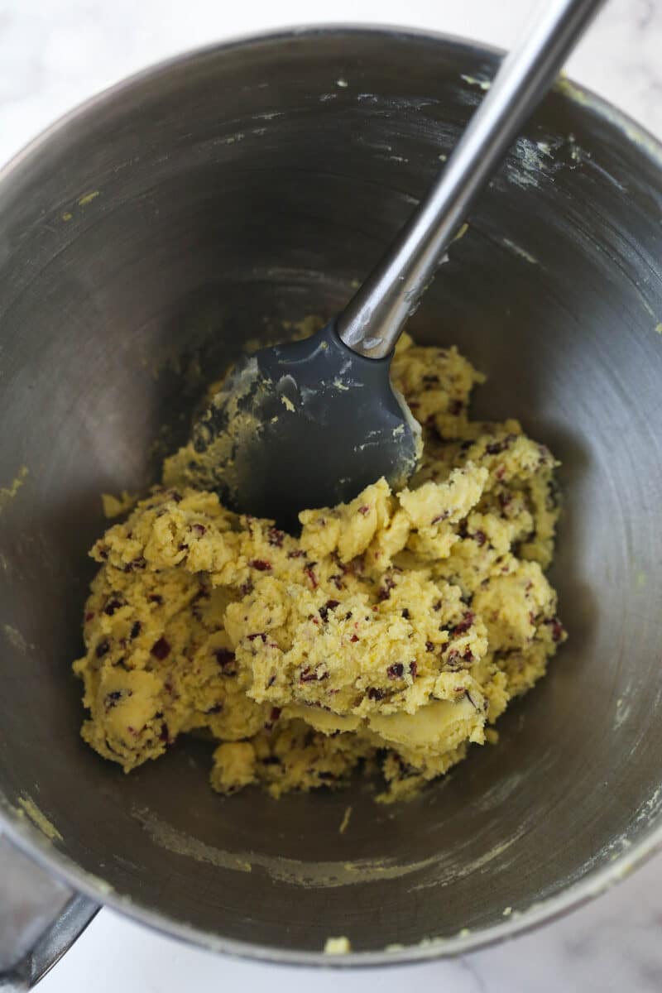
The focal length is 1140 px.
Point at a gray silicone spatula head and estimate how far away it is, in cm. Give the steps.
Pixel: (304, 430)
Edges: (189, 460), (405, 404)
Span in pixels = sqrt((405 - 189)**2 + (460 - 404)**2) = 223 px
Physical span ~ 6.5 cm
Distance = focal length * physical span / span in pixels = 1140 * 6.5 / 223 = 33.2 cm
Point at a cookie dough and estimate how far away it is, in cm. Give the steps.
Pixel: (332, 614)
Edges: (85, 721), (554, 522)
Span in pixels = sqrt((554 - 85)**2 + (721 - 522)**2) = 509 px
Physical span ~ 14.6 cm
Distance = focal length * physical span / span in pixels = 1140 * 14.6 / 509 = 32.7 cm
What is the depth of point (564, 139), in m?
0.305
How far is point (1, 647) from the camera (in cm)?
30.7
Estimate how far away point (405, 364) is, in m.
0.363
